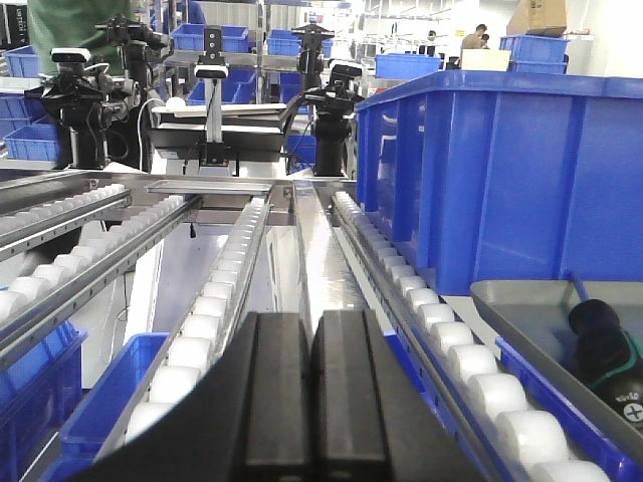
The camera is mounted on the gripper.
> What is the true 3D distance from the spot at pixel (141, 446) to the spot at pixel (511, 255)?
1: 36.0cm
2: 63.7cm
1
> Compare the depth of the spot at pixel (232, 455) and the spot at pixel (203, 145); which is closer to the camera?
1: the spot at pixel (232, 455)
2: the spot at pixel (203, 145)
1
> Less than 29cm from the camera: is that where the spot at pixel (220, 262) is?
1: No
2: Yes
1
